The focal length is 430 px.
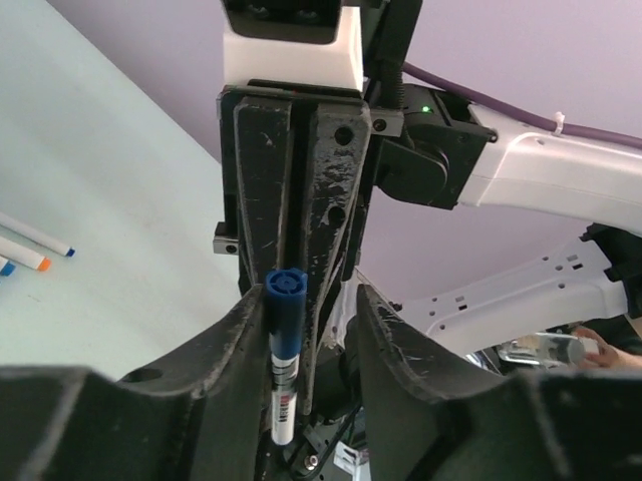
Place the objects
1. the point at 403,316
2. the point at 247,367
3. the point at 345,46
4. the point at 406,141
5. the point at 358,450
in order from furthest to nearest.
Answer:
the point at 358,450
the point at 403,316
the point at 406,141
the point at 345,46
the point at 247,367

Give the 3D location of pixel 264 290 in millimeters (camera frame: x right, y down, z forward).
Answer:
(-18, 15, 134)

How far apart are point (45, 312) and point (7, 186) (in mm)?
124

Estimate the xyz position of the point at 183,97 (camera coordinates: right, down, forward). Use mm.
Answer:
(-210, -217, 653)

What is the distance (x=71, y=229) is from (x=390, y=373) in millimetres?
407

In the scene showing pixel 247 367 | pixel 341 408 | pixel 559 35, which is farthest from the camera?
pixel 559 35

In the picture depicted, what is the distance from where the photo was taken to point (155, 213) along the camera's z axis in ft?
1.63

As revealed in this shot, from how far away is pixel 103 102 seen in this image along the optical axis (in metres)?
0.54

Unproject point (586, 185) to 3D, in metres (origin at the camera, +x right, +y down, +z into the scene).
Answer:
(0.180, -0.037, 0.292)

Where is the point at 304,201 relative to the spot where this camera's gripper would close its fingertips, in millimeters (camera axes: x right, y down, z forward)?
(-4, -34, 29)

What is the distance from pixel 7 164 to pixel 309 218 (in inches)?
14.03

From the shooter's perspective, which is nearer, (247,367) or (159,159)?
(247,367)

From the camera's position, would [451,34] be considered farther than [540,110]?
No

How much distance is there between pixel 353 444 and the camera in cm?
51.0

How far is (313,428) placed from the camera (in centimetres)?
46.9

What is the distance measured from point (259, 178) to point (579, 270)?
1.055 ft

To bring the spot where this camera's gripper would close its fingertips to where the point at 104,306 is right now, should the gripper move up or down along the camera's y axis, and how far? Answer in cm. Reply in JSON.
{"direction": "down", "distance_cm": 4.1}

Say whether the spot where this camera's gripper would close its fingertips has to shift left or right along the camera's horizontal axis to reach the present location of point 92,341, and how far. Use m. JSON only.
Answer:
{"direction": "left", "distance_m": 0.188}

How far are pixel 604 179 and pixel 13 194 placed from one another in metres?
0.47

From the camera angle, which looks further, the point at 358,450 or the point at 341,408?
the point at 358,450

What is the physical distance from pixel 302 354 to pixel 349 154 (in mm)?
82

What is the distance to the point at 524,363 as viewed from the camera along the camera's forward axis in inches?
21.77

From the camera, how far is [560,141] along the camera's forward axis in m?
0.28

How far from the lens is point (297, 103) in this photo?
0.17m

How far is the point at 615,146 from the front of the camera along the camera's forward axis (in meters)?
0.30

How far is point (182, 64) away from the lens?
629mm

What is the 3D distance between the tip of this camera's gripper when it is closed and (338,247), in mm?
38
